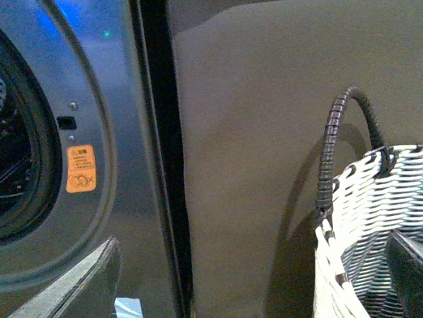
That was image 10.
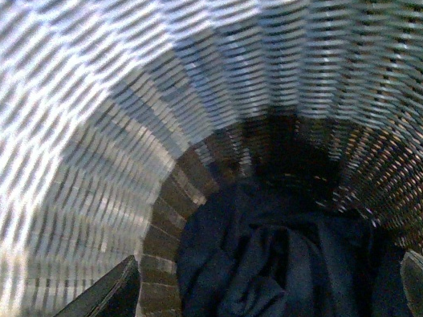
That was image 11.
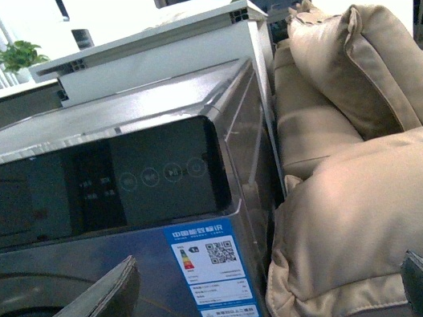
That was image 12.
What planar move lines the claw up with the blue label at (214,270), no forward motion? Slide 1.2 inches to the left and 6.5 inches down.
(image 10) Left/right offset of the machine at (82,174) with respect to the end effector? Should be 6.9 inches to the left.
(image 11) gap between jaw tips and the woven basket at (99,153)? 8.5 inches in a straight line.
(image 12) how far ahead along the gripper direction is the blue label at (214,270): That'd be 6.6 inches.
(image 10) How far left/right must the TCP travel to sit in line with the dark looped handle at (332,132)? 3.1 inches to the right, roughly.
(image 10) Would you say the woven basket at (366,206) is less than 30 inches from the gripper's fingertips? Yes.
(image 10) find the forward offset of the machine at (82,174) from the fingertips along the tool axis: That'd be 10.2 inches.
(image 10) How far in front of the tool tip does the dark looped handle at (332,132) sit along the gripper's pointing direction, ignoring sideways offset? The dark looped handle at (332,132): 6.0 inches.
